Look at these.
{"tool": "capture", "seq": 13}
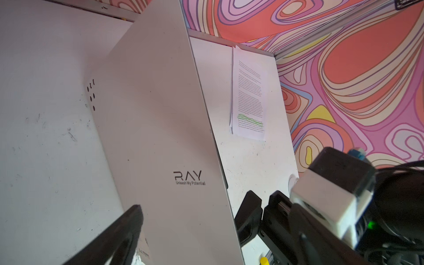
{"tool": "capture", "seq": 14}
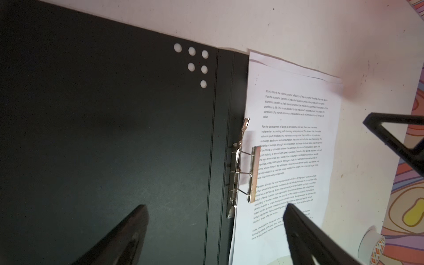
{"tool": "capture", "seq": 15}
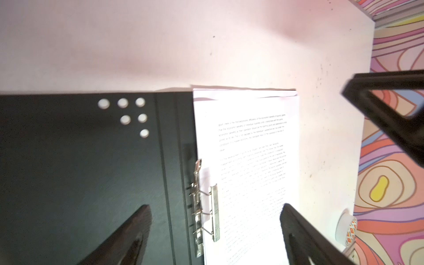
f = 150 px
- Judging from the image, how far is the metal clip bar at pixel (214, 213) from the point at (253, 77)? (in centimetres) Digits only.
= 19.2
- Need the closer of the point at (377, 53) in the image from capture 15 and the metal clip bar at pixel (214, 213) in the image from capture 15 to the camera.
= metal clip bar at pixel (214, 213) in the image from capture 15
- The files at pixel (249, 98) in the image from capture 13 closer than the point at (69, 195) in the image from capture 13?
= no
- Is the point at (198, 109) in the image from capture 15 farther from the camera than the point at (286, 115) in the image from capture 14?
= no
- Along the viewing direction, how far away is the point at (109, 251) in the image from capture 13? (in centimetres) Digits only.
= 6.7
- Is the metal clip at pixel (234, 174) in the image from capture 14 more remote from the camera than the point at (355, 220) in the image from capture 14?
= no
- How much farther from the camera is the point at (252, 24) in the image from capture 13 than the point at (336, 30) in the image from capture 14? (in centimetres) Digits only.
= 25.9
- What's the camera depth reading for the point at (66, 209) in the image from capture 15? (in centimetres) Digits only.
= 12.8
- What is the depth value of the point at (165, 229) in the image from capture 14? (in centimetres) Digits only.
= 17.3
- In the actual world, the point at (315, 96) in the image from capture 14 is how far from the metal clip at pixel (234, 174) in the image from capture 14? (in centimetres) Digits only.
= 18.6
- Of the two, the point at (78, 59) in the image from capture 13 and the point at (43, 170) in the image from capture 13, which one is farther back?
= point at (78, 59) in the image from capture 13
